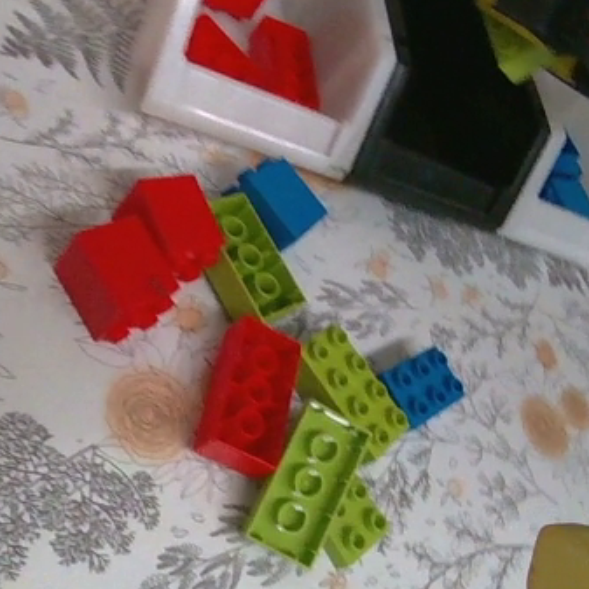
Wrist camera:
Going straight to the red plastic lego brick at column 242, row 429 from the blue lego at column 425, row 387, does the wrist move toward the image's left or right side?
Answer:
left
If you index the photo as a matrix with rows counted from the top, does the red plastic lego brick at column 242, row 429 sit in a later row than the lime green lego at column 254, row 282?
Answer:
yes
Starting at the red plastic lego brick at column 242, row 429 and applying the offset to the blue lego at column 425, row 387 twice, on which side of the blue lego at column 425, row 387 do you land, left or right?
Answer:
right
